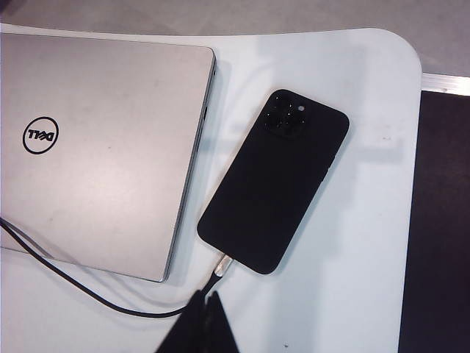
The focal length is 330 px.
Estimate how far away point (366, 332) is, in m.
0.266
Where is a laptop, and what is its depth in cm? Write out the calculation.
Position in the image: (103, 115)
Edges: (90, 266), (108, 39)
Size in the image = sqrt((108 - 90)**2 + (266 - 39)**2) = 228 px
Real size ~ 23.1 cm
Depth = focal length * real size / size in the image = 330 * 23.1 / 228 = 33.4 cm
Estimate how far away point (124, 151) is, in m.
0.321
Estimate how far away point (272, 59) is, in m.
0.341
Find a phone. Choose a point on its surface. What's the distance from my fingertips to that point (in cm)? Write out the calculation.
Where the fingertips would meet: at (208, 305), depth ~ 9.6 cm
Phone: at (250, 220), depth ~ 29.0 cm
Ahead = object depth - fingertip depth = 29.0 - 9.6 = 19.4 cm
Right of the fingertips ~ 1.9 cm
Down from the fingertips ~ 0.2 cm
Distance = sqrt(ahead**2 + right**2 + down**2) = sqrt(19.4**2 + 1.9**2 + 0.2**2) = 19.5 cm
